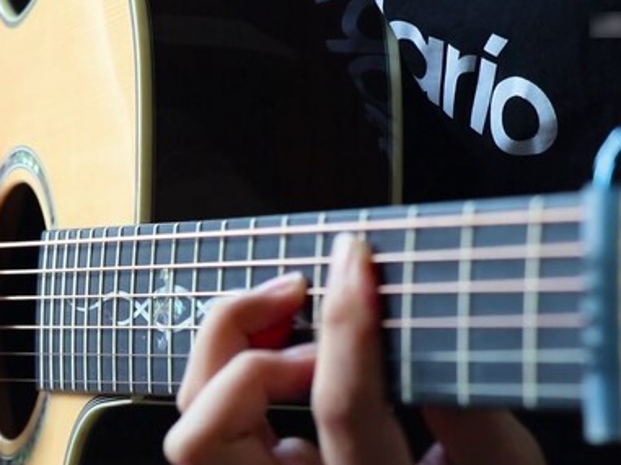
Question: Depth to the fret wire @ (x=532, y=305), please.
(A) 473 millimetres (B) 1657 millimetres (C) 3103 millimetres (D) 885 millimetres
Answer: (A)

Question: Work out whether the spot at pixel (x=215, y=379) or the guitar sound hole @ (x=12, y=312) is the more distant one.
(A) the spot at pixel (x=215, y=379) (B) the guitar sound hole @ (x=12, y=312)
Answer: (B)

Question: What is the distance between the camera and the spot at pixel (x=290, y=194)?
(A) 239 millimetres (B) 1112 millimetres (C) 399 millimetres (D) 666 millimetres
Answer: (D)

